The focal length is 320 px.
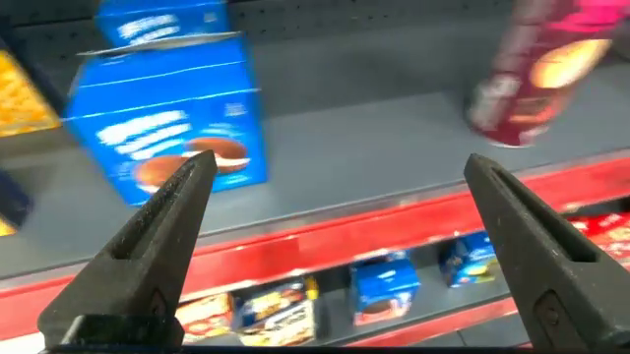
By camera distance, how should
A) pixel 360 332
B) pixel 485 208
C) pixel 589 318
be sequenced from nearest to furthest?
pixel 589 318 < pixel 485 208 < pixel 360 332

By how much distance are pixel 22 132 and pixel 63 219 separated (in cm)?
13.9

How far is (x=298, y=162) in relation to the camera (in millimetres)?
281

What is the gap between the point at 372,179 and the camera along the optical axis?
10.50 inches

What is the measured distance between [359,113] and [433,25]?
0.23 metres

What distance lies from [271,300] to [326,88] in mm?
304

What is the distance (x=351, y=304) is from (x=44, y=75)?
0.53m

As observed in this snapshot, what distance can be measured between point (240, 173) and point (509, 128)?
23.1 centimetres

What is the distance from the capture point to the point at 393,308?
54.5cm

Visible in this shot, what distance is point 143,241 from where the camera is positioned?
3.36 inches

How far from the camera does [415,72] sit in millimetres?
375

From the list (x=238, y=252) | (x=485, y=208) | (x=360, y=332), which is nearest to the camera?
(x=485, y=208)

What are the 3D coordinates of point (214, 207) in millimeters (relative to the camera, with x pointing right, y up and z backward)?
(-79, -21, -251)

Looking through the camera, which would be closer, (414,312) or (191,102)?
(191,102)

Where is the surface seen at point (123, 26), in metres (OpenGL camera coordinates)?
(-0.179, 0.144, -0.297)

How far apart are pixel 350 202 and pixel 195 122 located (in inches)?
4.99

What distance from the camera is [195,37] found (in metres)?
0.23

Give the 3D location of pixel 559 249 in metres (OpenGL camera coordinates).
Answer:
(0.062, -0.017, -0.081)

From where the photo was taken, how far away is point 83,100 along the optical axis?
0.20 m

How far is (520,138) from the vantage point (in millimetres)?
282

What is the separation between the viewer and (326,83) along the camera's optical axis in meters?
0.36

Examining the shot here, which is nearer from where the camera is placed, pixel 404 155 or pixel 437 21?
pixel 404 155
